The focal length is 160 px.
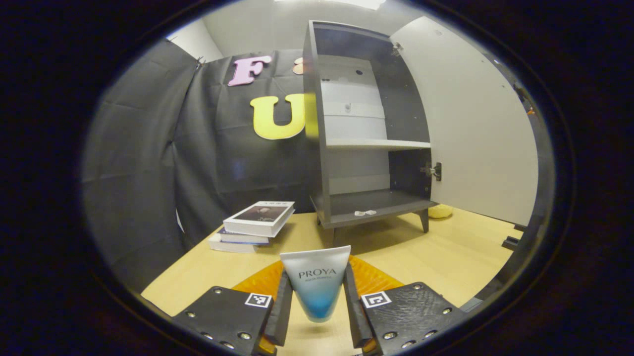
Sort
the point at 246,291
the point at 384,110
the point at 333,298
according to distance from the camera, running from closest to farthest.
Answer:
the point at 246,291 < the point at 333,298 < the point at 384,110

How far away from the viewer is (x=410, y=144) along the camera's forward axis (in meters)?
0.463

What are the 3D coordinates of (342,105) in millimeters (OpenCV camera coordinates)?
(125, -407, 674)

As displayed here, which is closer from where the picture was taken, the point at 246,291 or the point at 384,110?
the point at 246,291

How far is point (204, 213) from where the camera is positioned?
0.826 m

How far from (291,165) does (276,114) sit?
0.385 meters

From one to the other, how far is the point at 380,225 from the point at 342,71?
3.149 ft

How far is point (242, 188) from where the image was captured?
88.8 centimetres

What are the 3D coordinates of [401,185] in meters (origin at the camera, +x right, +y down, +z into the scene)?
(0.414, 0.030, 0.688)

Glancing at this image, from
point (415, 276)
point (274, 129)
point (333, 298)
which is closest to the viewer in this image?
point (333, 298)

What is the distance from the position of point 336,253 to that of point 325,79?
2.750 ft

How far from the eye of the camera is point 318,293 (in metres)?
0.102

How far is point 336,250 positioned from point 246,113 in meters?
1.028

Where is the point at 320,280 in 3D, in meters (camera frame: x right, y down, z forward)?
(0.004, 0.093, 0.105)

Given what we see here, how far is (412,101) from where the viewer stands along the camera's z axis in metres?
0.470

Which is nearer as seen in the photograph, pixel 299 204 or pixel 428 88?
pixel 428 88

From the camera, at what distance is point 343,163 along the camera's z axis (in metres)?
0.699

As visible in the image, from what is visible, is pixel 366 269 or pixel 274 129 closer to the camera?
pixel 366 269

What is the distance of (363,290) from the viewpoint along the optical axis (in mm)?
76

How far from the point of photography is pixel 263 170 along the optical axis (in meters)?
0.908

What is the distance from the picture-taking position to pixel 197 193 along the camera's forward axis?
80.8 cm

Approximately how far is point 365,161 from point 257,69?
1079 mm

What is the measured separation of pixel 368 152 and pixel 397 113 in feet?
0.855
